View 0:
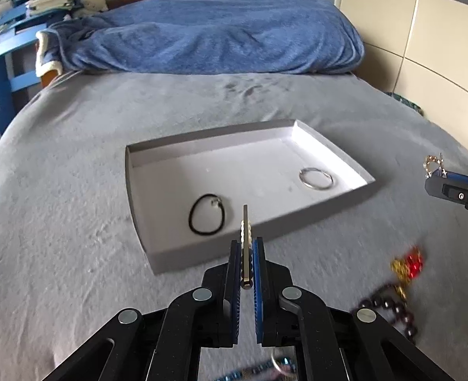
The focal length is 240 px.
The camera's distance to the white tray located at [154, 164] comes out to 33.6cm.
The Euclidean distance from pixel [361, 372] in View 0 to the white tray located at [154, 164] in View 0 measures 33.9cm.
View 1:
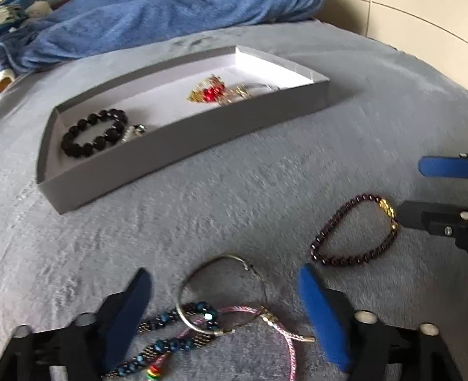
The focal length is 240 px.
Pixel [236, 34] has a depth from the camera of 59.5cm.
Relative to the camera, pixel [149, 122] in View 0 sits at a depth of 44.2cm.
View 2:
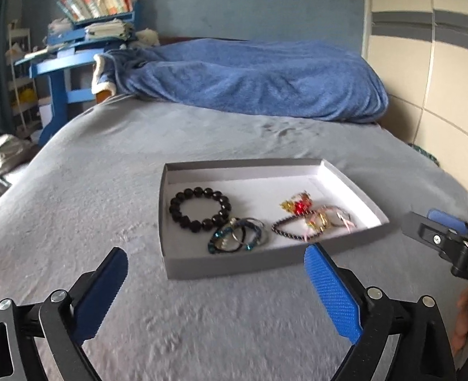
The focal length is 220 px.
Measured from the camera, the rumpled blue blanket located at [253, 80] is 85.9cm away.
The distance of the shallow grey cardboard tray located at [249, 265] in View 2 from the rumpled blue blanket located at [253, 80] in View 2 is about 84.2cm.
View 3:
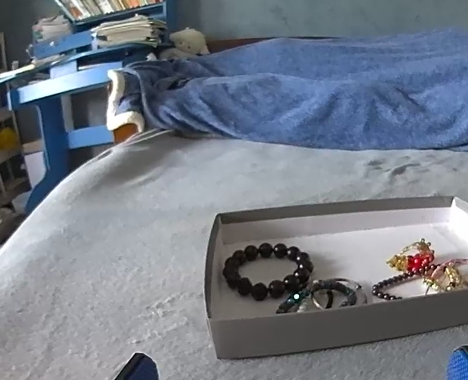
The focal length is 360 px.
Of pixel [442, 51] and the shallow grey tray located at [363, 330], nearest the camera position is the shallow grey tray located at [363, 330].
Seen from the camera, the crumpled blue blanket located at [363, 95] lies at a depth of 93.5cm.
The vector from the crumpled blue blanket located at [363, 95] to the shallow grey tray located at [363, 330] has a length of 84.4cm.
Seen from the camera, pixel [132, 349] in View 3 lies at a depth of 24.8cm.
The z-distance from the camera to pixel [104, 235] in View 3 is 45.2cm.
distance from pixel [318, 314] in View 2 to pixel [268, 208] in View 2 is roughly 17.1cm
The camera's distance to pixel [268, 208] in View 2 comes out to 32.1cm.
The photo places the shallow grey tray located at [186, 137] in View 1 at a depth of 18.4cm.
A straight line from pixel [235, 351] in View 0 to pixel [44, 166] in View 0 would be 39.2cm long.
